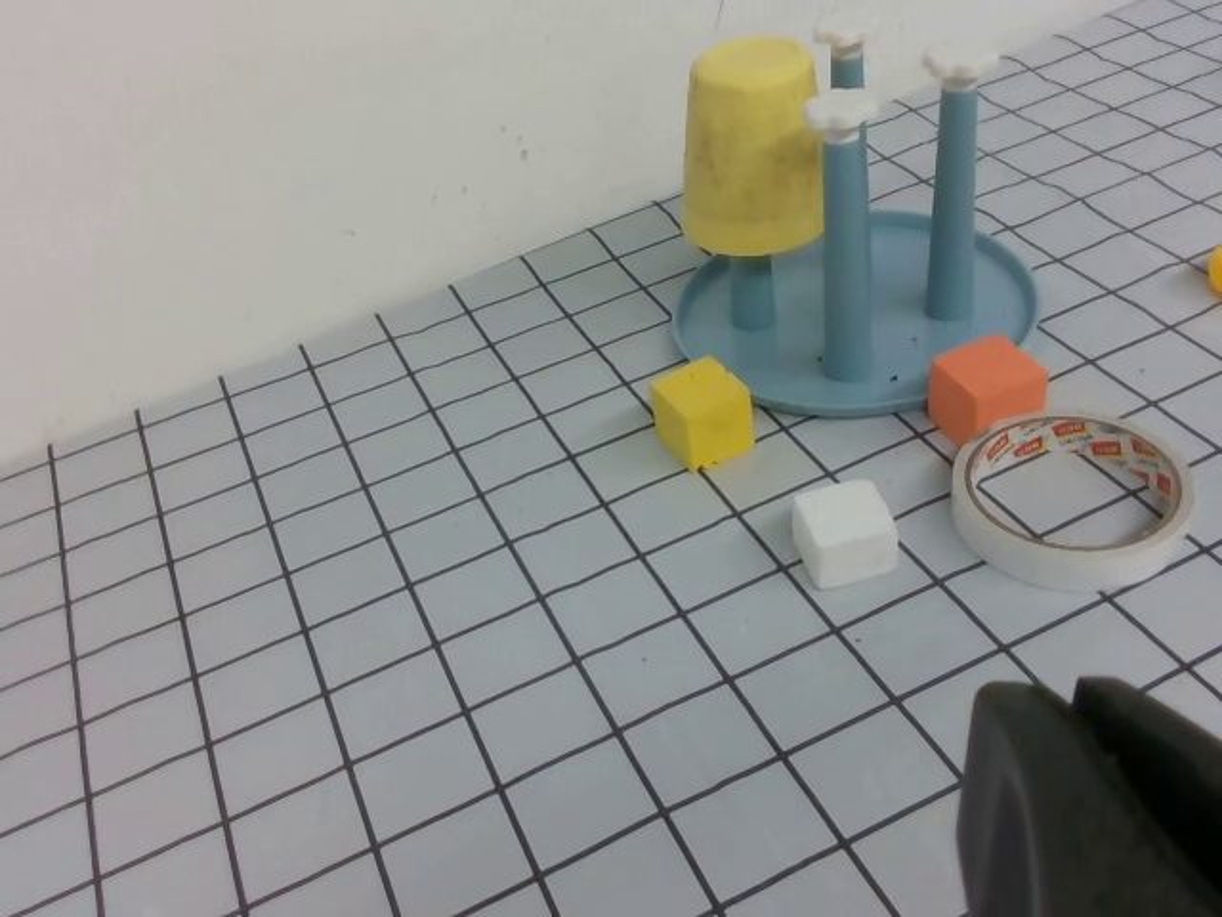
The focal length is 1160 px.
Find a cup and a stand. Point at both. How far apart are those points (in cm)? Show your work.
Cup: pixel (755, 144), depth ~ 53.0 cm
Stand: pixel (993, 287), depth ~ 62.0 cm
Difference in the image plane ~ 14.7 cm
Depth difference = 62.0 - 53.0 = 9.0 cm
Total distance = sqrt(difference in the image plane**2 + depth difference**2) = sqrt(14.7**2 + 9.0**2) = 17.2 cm
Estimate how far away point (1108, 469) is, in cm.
51.1
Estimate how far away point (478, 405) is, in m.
0.616
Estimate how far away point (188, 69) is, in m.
0.584
